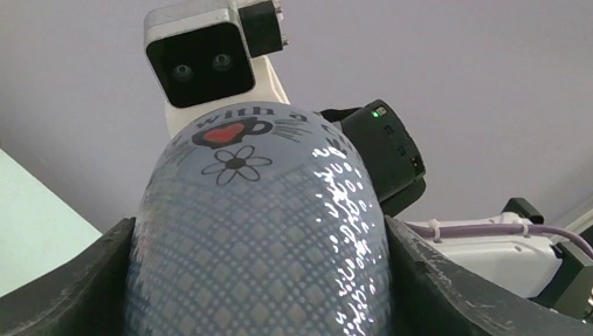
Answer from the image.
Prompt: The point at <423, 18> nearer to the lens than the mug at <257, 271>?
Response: nope

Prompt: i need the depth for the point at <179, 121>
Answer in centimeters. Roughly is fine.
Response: Approximately 23 centimeters.

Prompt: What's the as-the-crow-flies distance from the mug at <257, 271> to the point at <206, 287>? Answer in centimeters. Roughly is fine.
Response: Roughly 1 centimeter in a straight line.

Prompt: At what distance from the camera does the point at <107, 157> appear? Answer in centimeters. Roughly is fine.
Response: It's roughly 70 centimeters from the lens.

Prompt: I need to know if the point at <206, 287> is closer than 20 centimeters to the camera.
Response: yep

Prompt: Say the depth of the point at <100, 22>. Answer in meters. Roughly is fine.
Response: 0.63 meters, roughly.

